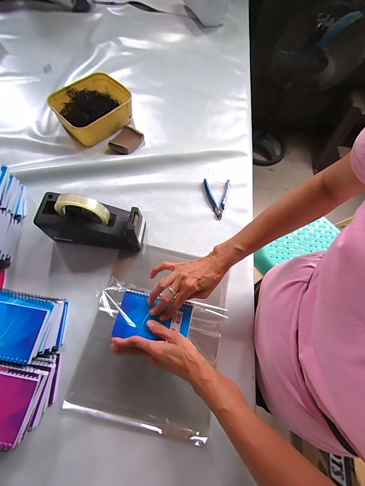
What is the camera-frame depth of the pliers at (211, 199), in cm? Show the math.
Opposite edges: (204, 178), (220, 220)
True size parallel to the image plane ≈ 11.6 cm
Apparent size = √((220 - 204)² + (220 - 178)²) = 45 px
Focal length ≈ 220 px
Depth = focal length · true size / apparent size = 220 · 11.6 / 45 = 56.7 cm
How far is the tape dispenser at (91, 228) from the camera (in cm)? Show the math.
Opposite edges: (35, 214), (144, 234)
True size parallel to the image plane ≈ 23.3 cm
Apparent size = √((144 - 35)² + (234 - 214)²) = 111 px
Depth = focal length · true size / apparent size = 220 · 23.3 / 111 = 46.2 cm
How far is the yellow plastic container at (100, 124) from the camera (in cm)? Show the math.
Opposite edges: (62, 126), (125, 86)
True size parallel to the image plane ≈ 21.3 cm
Apparent size = √((125 - 62)² + (126 - 86)²) = 75 px
Depth = focal length · true size / apparent size = 220 · 21.3 / 75 = 62.5 cm
